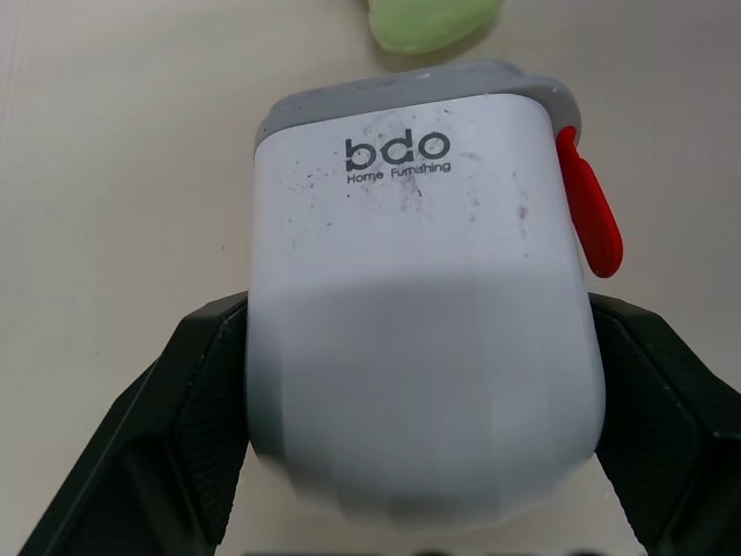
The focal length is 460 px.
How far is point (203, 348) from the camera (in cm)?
7.1
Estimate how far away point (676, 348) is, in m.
0.068
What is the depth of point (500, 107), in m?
0.084
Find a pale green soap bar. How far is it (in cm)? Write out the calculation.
Position in the image: (405, 26)
Endpoints: (371, 27), (481, 27)
Size in pixels = 481 - 371 = 110 px
Physical size ≈ 3.8 cm
Distance = focal length · physical size / size in pixels = 460 · 3.8 / 110 = 15.9 cm
